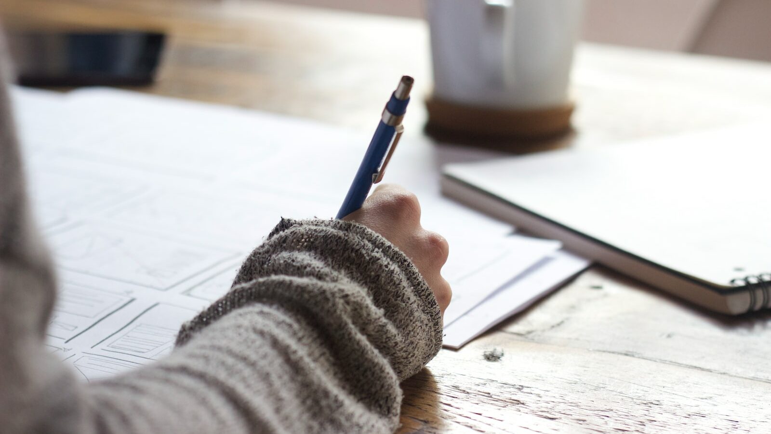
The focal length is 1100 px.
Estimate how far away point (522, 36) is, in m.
0.756
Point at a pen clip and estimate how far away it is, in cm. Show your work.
Pixel: (388, 156)
Edges: (375, 183), (402, 125)
Apparent size = sqrt((402 - 375)**2 + (183 - 125)**2) = 64 px
Physical size ~ 2.9 cm
Depth = focal length * physical size / apparent size = 1100 * 2.9 / 64 = 49.8 cm
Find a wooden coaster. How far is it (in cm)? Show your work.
Pixel: (497, 121)
Edges: (429, 120), (569, 124)
Apparent size = sqrt((569 - 429)**2 + (124 - 120)**2) = 140 px
Physical size ~ 10.3 cm
Depth = focal length * physical size / apparent size = 1100 * 10.3 / 140 = 80.9 cm
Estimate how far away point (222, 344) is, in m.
0.414
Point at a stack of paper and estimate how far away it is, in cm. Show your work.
Pixel: (218, 205)
Edges: (33, 197), (584, 263)
Apparent size = sqrt((584 - 33)**2 + (263 - 197)**2) = 555 px
Physical size ~ 33.0 cm
Depth = focal length * physical size / apparent size = 1100 * 33.0 / 555 = 65.4 cm
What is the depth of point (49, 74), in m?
0.963
